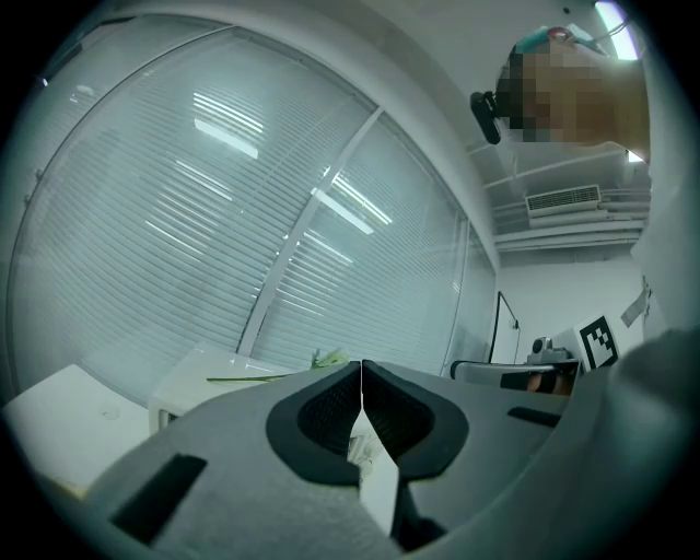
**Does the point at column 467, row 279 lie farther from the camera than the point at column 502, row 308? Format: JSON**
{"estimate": true}

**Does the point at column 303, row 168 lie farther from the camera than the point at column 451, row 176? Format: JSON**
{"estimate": false}

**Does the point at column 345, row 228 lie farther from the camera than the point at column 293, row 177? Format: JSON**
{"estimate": true}

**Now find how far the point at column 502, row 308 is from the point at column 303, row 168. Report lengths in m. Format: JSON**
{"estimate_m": 1.351}

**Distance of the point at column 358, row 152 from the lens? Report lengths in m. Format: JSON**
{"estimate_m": 0.619}

